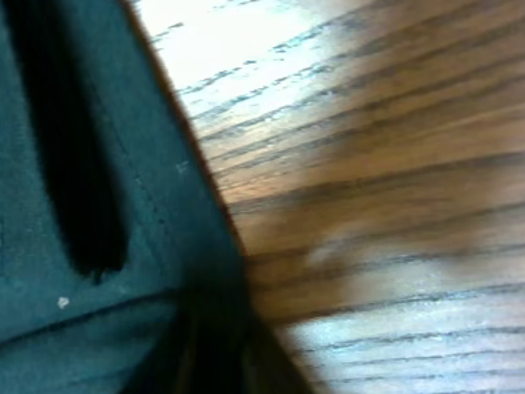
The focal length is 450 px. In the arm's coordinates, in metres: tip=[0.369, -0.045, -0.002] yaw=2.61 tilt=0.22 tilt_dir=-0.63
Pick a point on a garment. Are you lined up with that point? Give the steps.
Garment: at (10, 262)
Going straight down, the gripper lands at: (217, 331)
Offset right in the image ~ -0.049 m
Offset up in the image ~ 0.009 m
Image right, in the arm's axes = (cos(yaw), sin(yaw)) = (cos(2.61), sin(2.61)) = (-0.862, 0.507)
Image up, in the arm's axes = (-sin(yaw), cos(yaw)) = (-0.507, -0.862)
Move = offset right * image right + offset up * image up = -0.049 * (-0.862, 0.507) + 0.009 * (-0.507, -0.862) = (0.038, -0.033) m
Goal = tip + move = (0.369, -0.045) + (0.038, -0.033) = (0.407, -0.078) m
Distance to move = sqrt(0.038**2 + (-0.033)**2) = 0.050 m
Lined up (within 0.02 m)? 0.050 >= 0.02, so no
